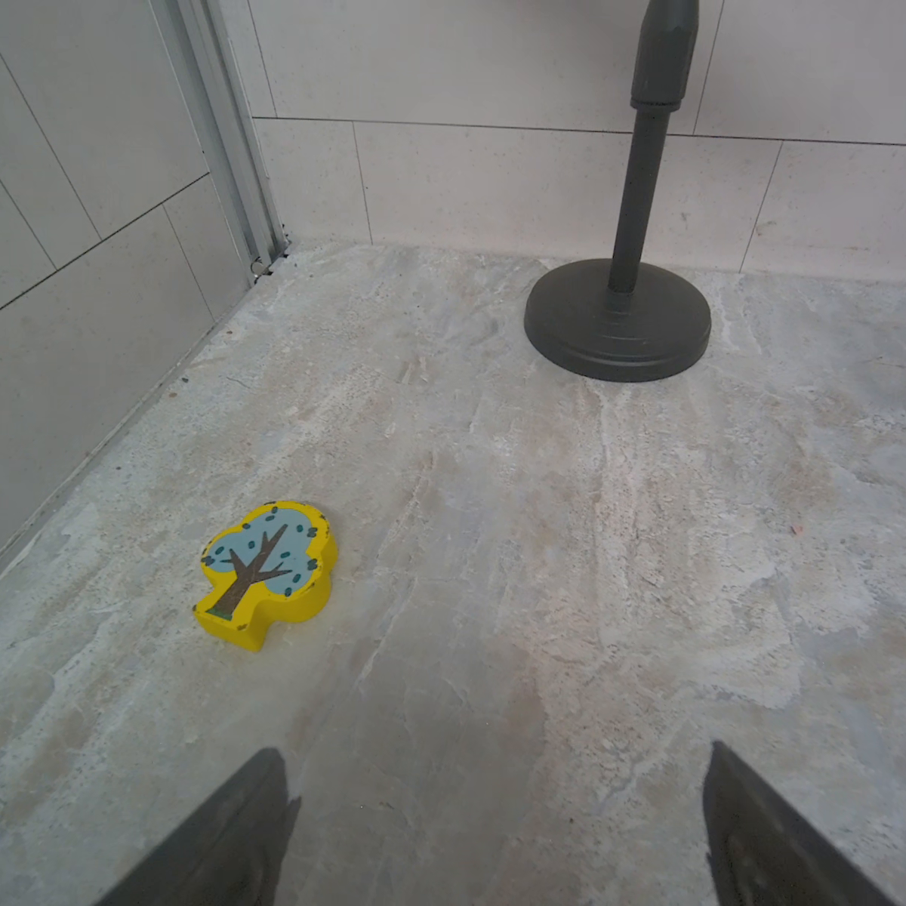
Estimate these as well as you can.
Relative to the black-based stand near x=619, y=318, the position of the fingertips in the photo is lower.
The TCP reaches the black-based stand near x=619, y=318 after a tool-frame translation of 2.9 inches right, 1.2 inches up and 9.5 inches forward.
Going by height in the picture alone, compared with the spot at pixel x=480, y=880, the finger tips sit higher.
